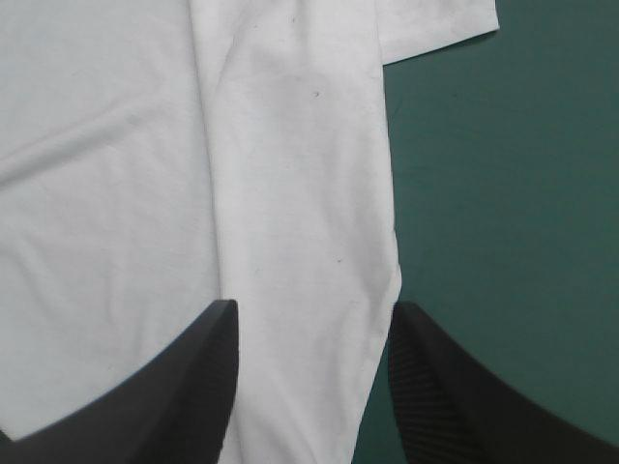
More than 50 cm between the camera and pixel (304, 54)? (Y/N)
N
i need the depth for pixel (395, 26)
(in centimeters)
32 cm
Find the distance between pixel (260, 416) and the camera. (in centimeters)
28 cm
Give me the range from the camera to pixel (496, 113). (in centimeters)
31 cm
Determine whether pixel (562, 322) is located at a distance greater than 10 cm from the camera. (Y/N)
Y
